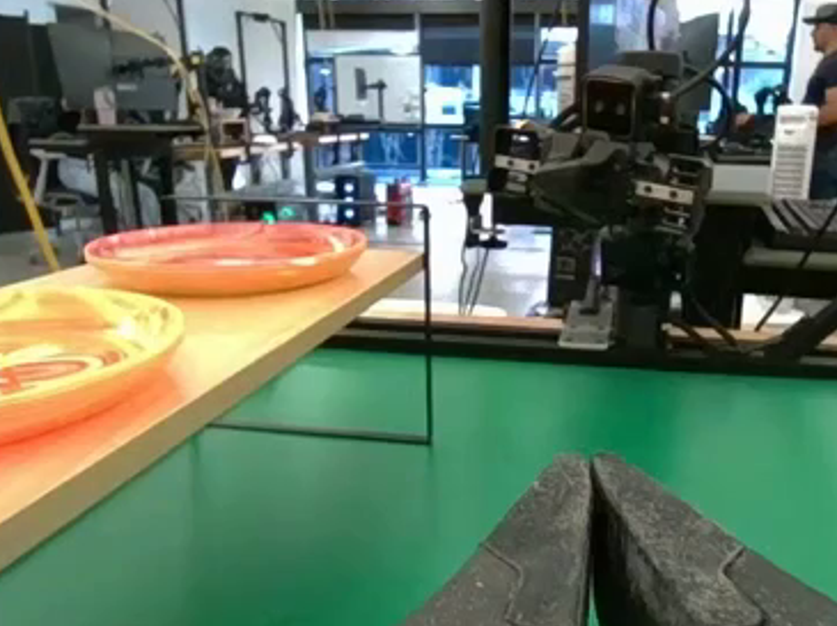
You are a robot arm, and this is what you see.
Along the gripper's pointing direction, would the pink plate @ (223, 271) lie beyond a 58 centimetres advance?
No.
Teleop check — nudging the hand 30 centimetres forward, would it still be short of the small round plate @ (8, 361)?
No.
How far sideways must you move the gripper to be aligned with the small round plate @ (8, 361) in cm?
Maybe 21.2 centimetres to the left.
In the left-right direction, how far is the pink plate @ (223, 271) from the fingers in cm?
About 16.8 centimetres to the left, I think.
